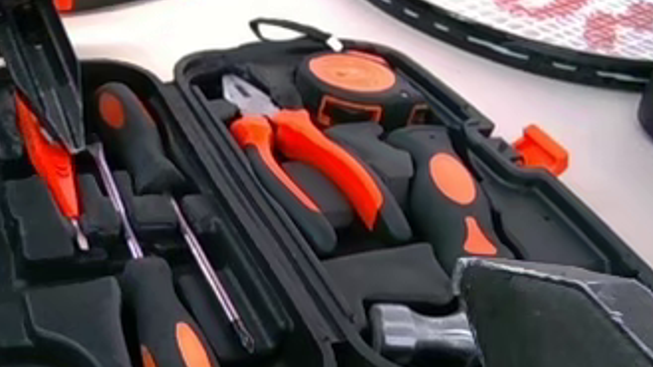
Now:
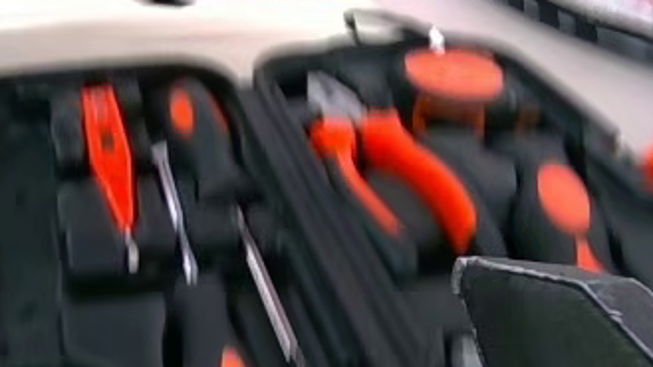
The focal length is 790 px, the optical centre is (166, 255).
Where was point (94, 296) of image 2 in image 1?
[51, 280]
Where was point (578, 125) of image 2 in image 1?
[459, 120]
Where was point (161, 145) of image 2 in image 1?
[96, 142]
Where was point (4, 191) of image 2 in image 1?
out of view
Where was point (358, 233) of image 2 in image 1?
[283, 216]
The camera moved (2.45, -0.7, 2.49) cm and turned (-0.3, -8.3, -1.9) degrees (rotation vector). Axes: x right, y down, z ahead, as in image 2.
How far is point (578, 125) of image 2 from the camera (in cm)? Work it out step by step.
Same point in image 1: (459, 120)
Lens distortion: small
With the camera's turn undone = (459, 120) rotated by (0.3, 8.3, 1.9) degrees = (603, 119)
Disparity in x = 603 - 578 = 25 px
Pixels from centre = 603 - 166 = 437 px
Depth = (focal length · move right - pixels from centre · move ahead) / disparity = (790 · 2.45 - 437 · 2.49) / 25 = (1935.5 - 1088.13) / 25 = 847.37 / 25 = 33.9 cm
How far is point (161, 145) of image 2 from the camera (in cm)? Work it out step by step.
Same point in image 1: (96, 142)
Lens distortion: small
With the camera's turn undone = (96, 142) rotated by (0.3, 8.3, 1.9) degrees = (214, 138)
Disparity in x = 214 - 161 = 53 px
Pixels from centre = 214 - 166 = 48 px
Depth = (focal length · move right - pixels from centre · move ahead) / disparity = (790 · 2.45 - 48 · 2.49) / 53 = (1935.5 - 119.52) / 53 = 1815.98 / 53 = 34.3 cm
